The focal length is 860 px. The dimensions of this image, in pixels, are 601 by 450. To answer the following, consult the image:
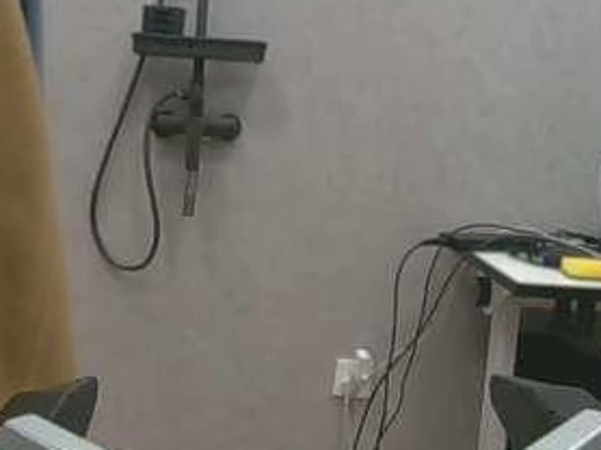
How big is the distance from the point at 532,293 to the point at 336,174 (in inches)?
24.15

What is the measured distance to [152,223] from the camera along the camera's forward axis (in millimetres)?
1903

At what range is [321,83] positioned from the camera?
1890 millimetres

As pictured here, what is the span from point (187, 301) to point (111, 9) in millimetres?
670

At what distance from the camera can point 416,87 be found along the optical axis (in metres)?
1.909

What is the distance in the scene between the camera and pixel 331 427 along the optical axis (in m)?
2.011

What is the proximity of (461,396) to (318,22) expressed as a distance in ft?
2.995

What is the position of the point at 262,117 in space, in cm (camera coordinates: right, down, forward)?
(-8.5, -23.8, 189.0)

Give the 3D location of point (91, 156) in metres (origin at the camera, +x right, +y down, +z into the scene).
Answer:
(-0.463, -0.152, 1.868)

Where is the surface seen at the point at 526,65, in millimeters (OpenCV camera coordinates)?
(502, -356, 1923)

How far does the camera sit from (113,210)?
1.891 meters

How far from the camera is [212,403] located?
197.8 centimetres

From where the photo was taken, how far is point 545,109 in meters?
1.942

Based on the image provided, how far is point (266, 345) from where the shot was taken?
1967mm

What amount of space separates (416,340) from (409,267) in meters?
0.169

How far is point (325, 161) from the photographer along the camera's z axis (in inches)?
75.43

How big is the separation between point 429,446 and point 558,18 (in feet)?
3.335

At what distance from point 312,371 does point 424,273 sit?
0.341m
